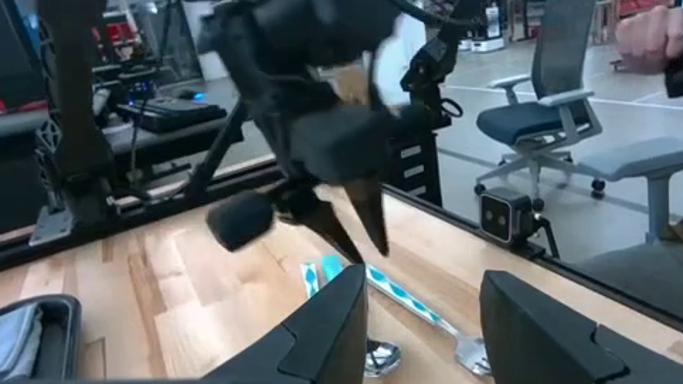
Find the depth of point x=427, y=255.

45.9 centimeters

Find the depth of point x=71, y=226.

66.6 centimeters

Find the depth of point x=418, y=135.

88.5 centimeters

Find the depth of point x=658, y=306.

32.2 centimeters

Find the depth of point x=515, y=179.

265.5 centimeters

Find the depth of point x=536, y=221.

42.0 centimeters

